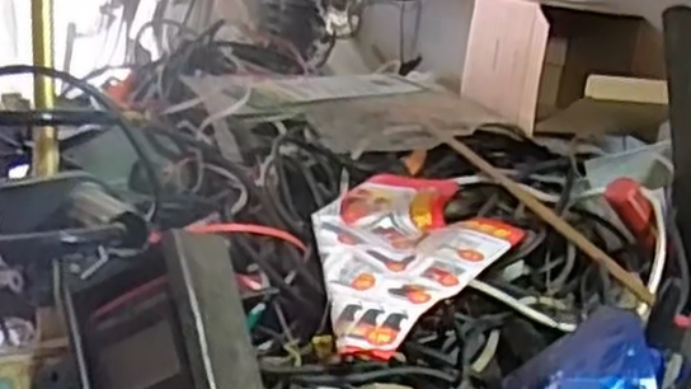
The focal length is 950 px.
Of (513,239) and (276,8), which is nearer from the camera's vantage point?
(513,239)

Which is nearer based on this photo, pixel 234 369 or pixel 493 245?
pixel 234 369

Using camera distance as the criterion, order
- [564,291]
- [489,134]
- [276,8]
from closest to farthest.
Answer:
[564,291] → [489,134] → [276,8]

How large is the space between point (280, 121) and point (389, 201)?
24.4 centimetres

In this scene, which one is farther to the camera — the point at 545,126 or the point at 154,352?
the point at 545,126

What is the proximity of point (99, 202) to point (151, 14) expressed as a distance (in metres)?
1.353

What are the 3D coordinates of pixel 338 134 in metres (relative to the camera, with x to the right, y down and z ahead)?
(-0.007, -0.066, 1.051)

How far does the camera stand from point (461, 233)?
892mm

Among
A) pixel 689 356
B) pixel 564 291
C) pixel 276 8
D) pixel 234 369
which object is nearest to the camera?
pixel 234 369

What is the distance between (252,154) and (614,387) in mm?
499

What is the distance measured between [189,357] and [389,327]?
0.594 ft

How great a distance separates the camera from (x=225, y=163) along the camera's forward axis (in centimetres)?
92.6

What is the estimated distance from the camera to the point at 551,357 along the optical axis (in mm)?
650

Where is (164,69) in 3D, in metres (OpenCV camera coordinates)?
(-0.219, -0.151, 1.169)

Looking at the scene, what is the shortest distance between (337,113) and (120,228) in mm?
532

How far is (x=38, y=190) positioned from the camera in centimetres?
65.5

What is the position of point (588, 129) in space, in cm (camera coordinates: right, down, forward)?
(25.9, -7.0, 100.1)

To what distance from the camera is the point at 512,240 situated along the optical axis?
0.886m

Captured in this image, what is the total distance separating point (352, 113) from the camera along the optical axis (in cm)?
108.7

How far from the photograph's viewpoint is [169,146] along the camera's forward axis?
0.954 metres

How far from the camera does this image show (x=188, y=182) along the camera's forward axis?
37.37 inches

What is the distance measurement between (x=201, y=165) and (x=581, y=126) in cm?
39.5

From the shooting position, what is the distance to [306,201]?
3.127 feet
